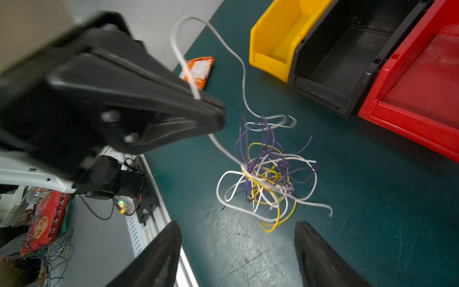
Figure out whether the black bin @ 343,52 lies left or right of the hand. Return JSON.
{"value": "right"}
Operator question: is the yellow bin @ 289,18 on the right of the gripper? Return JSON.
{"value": true}
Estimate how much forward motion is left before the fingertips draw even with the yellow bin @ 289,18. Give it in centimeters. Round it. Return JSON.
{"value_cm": 38}
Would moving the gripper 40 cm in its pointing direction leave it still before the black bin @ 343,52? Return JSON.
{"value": false}
